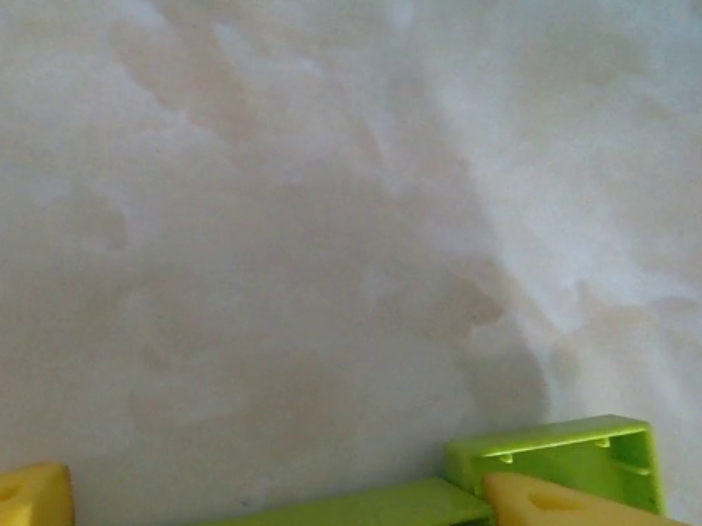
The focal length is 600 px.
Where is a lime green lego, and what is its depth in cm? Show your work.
Location: (602, 455)
Edge pixels: (448, 445), (657, 466)
Size in the image = √((657 − 448)² + (466 − 445)²) = 210 px
True size ≈ 3.2 cm
Depth = focal length × true size ÷ size in the image = 600 × 3.2 ÷ 210 = 9.1 cm
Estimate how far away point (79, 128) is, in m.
0.101
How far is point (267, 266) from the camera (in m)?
0.104
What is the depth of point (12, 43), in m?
0.100
